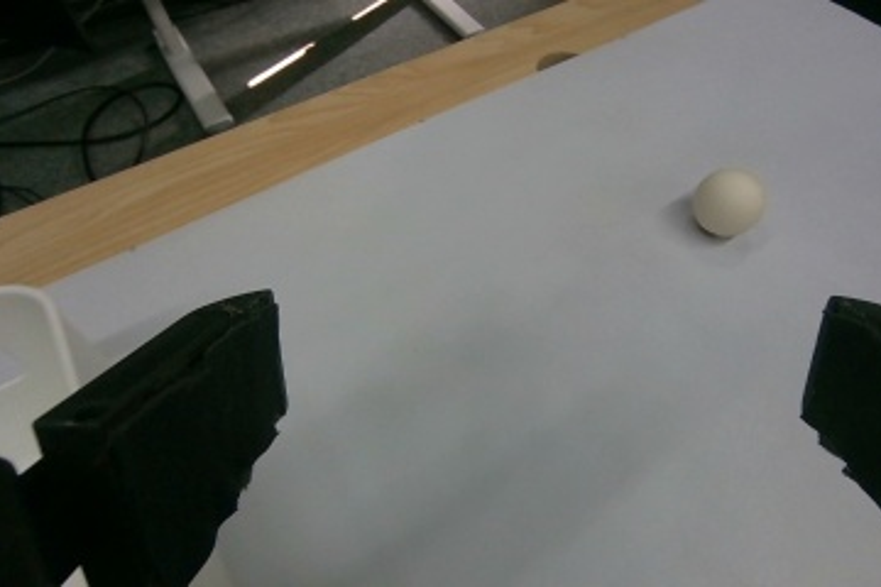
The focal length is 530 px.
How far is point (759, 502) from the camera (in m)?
0.237
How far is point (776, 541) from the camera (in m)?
0.228
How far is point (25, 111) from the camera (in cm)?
134.3
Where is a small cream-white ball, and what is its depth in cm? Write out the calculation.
Position in the image: (730, 201)
Opposite edges: (729, 169), (729, 236)
Apparent span = 236 - 169 = 67 px
Actual span ≈ 3.8 cm
Distance from the camera = focal length * actual span / apparent span = 530 * 3.8 / 67 = 30.1 cm
